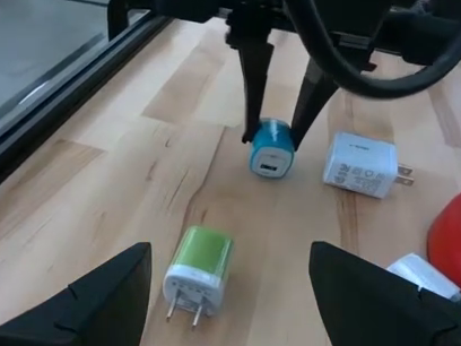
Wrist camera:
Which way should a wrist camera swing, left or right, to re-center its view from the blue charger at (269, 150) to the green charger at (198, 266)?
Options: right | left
left

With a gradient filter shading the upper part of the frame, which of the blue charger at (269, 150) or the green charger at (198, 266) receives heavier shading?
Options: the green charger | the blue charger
the blue charger

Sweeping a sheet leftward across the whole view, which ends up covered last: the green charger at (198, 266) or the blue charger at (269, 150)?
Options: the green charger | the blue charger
the green charger

